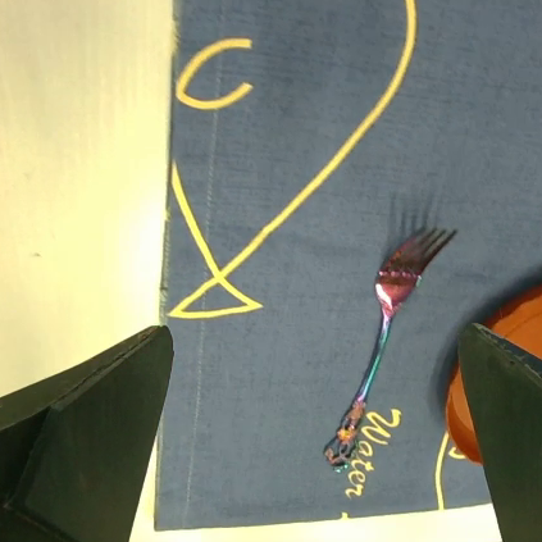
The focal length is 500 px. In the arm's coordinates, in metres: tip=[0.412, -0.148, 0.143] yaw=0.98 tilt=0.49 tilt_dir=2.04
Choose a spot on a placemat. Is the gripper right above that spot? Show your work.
Placemat: pixel (524, 105)
Where the gripper would land: (256, 210)
Error right in the image ≈ 0.142 m
Error up in the image ≈ 0.047 m
Image right, in the arm's axes = (cos(yaw), sin(yaw)) = (cos(0.98), sin(0.98)) = (0.557, 0.830)
Image up, in the arm's axes = (-sin(yaw), cos(yaw)) = (-0.830, 0.557)
Move = error right × image right + error up × image up = 0.142 × (0.557, 0.830) + 0.047 × (-0.830, 0.557) = (0.040, 0.144) m
Goal = tip + move = (0.412, -0.148) + (0.040, 0.144) = (0.452, -0.004) m
Distance to move = √(0.040² + 0.144²) = 0.149 m
Lined up (within 0.02 m)? 0.149 ≥ 0.02, so no
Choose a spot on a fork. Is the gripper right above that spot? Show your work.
Fork: pixel (399, 274)
Where the gripper would land: (256, 210)
Error right in the image ≈ 0.081 m
Error up in the image ≈ -0.047 m
Image right, in the arm's axes = (cos(yaw), sin(yaw)) = (cos(0.98), sin(0.98)) = (0.557, 0.830)
Image up, in the arm's axes = (-sin(yaw), cos(yaw)) = (-0.830, 0.557)
Move = error right × image right + error up × image up = 0.081 × (0.557, 0.830) + (-0.047) × (-0.830, 0.557) = (0.084, 0.041) m
Goal = tip + move = (0.412, -0.148) + (0.084, 0.041) = (0.496, -0.107) m
Distance to move = √(0.084² + 0.041²) = 0.093 m
Lined up (within 0.02 m)? 0.093 ≥ 0.02, so no
